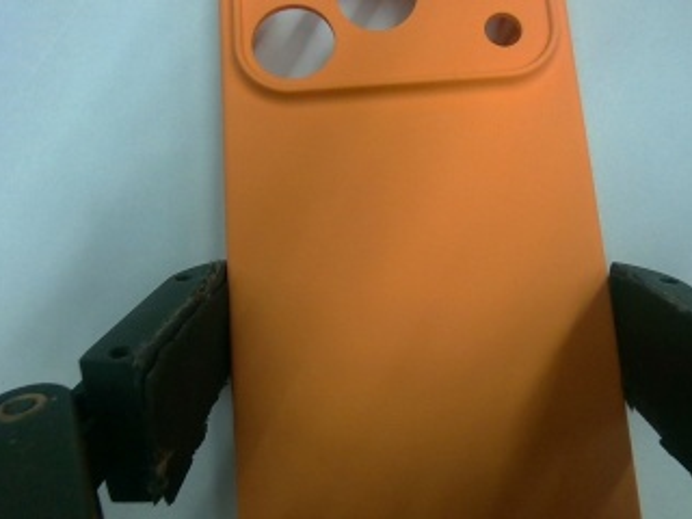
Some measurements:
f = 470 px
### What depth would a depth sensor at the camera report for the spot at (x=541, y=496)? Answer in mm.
75mm from the camera.

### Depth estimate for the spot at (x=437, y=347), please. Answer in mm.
79mm or so.

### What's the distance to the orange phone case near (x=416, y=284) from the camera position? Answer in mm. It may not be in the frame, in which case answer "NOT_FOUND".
About 81mm from the camera.

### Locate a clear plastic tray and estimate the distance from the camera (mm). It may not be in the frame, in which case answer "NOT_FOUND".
NOT_FOUND

